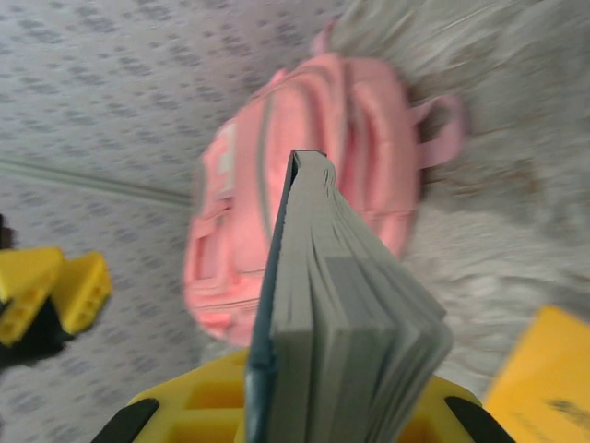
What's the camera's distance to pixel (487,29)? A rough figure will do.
I'd say 31cm.
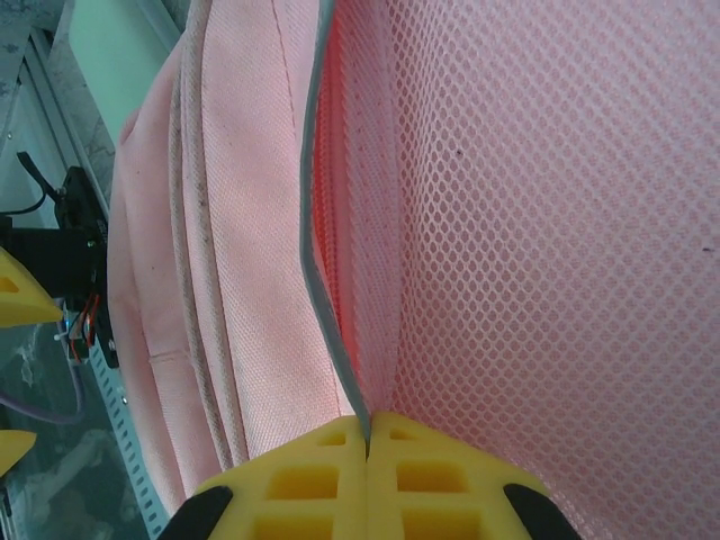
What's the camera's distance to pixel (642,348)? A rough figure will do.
I'd say 8cm.
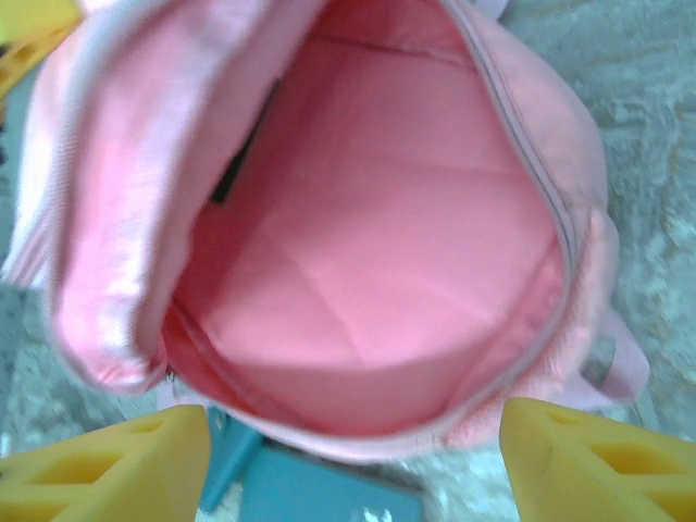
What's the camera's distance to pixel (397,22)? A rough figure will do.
I'd say 29cm.
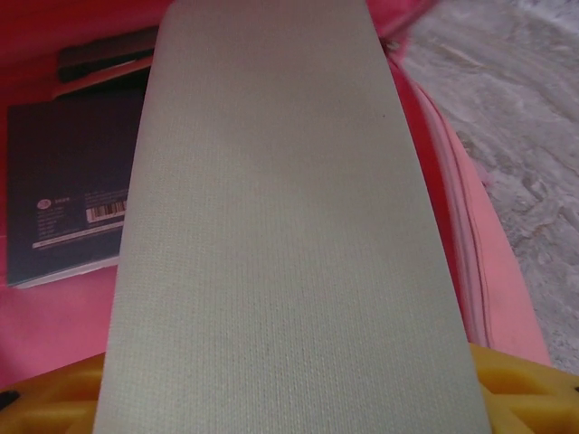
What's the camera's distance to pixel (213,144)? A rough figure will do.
I'd say 7cm.
